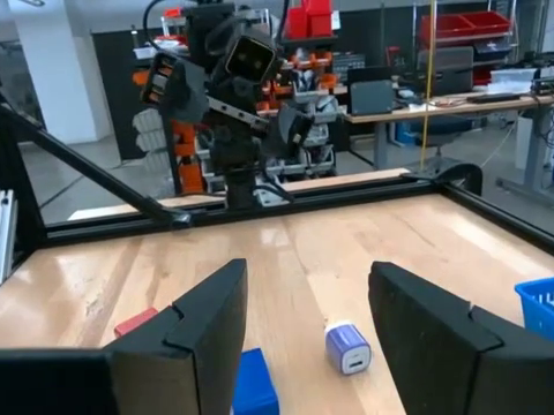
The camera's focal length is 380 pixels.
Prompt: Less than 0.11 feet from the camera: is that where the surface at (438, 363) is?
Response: no

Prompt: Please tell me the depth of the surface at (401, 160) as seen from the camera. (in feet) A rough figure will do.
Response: 11

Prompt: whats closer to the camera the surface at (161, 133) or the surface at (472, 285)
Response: surface at (472, 285)

